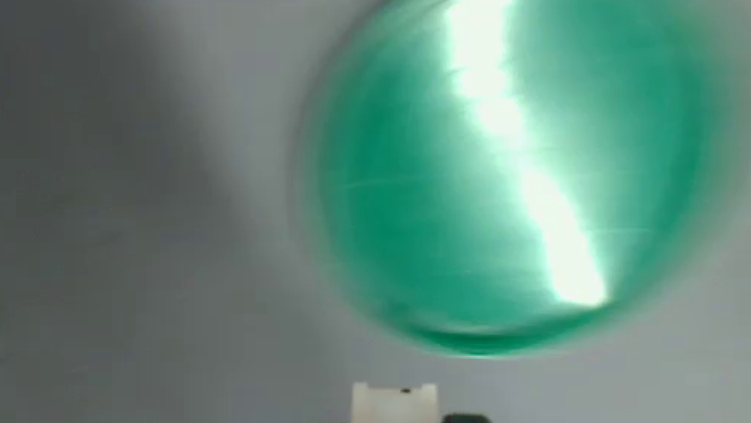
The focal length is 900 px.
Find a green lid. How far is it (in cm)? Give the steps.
Location: (523, 138)
Edge pixels: (320, 228), (727, 60)
Size in the image = √((727 - 320)² + (228 - 60)²) = 440 px
Actual size ≈ 9.8 cm
Distance from the camera = focal length · actual size / size in the image = 900 · 9.8 / 440 = 20.0 cm
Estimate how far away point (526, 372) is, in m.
0.226
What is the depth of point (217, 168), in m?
0.196
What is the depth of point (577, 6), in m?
0.193
